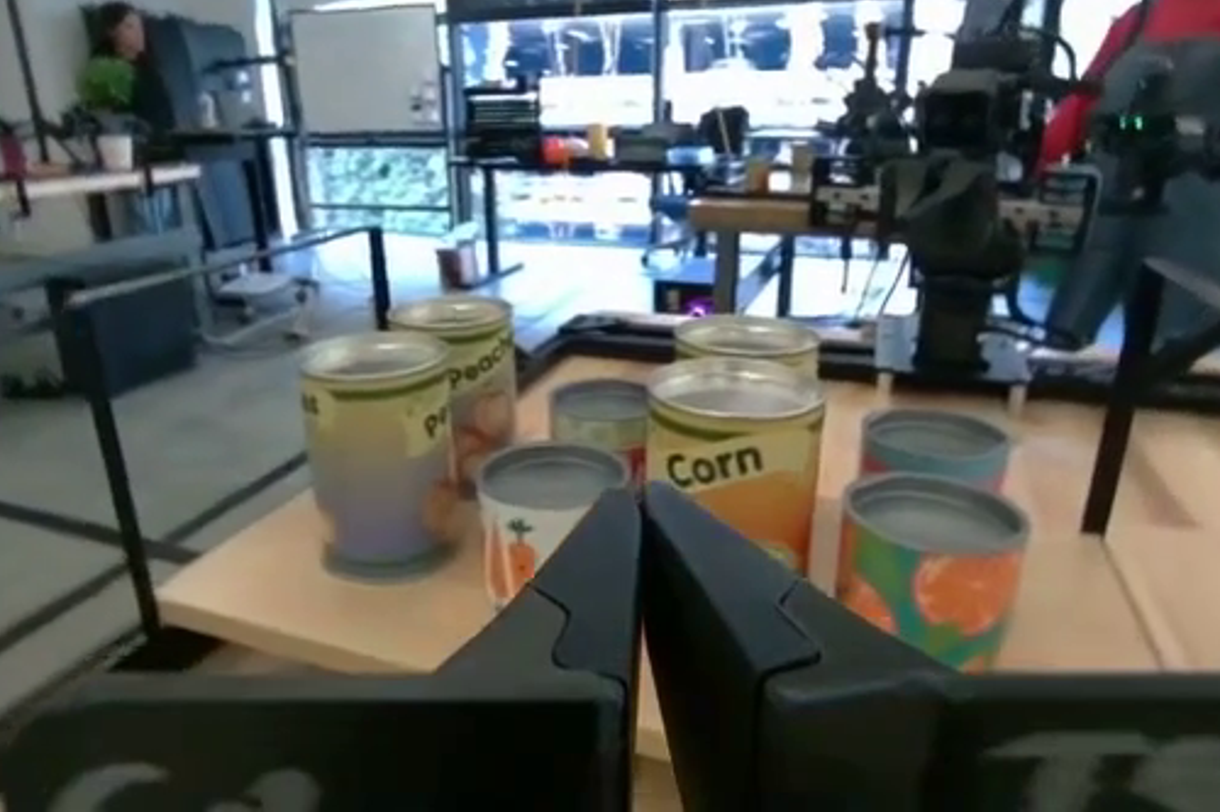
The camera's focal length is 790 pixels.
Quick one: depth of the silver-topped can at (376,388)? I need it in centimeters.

32.4

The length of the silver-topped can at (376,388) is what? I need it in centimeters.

10.9

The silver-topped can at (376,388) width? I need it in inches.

2.3

